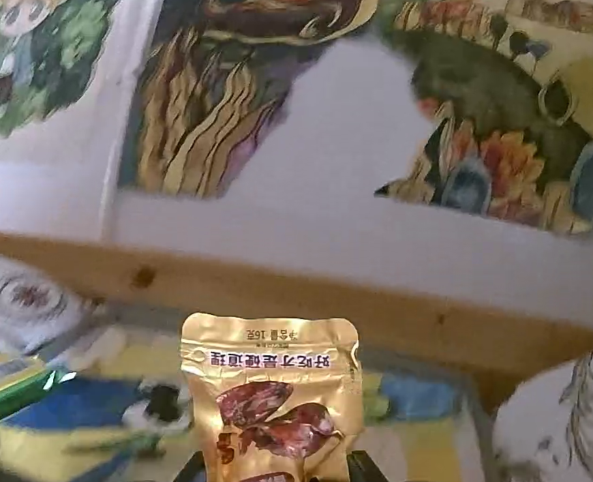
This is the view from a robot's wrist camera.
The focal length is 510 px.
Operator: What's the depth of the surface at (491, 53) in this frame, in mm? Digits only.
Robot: 500
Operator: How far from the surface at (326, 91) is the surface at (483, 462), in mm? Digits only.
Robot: 397
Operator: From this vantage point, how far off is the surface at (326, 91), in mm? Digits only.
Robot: 536
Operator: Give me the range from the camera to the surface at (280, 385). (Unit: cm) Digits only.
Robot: 15.0
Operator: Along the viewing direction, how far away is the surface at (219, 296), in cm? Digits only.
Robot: 47.8
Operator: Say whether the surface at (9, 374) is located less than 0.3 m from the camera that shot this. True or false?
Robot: true
